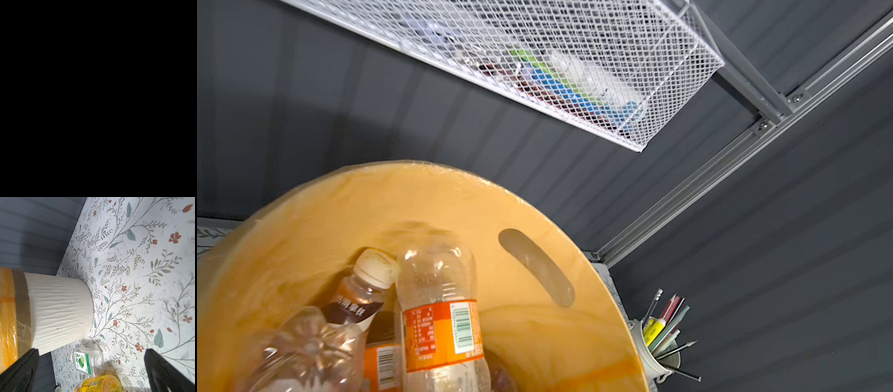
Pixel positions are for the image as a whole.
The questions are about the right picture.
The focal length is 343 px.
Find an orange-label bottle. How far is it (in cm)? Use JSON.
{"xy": [442, 346], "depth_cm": 27.2}
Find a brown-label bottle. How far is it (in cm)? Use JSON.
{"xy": [359, 300], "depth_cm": 25.9}
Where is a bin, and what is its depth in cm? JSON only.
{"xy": [572, 382], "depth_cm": 30.1}
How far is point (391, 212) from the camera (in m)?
0.25
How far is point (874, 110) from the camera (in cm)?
52.6
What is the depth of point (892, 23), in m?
0.50
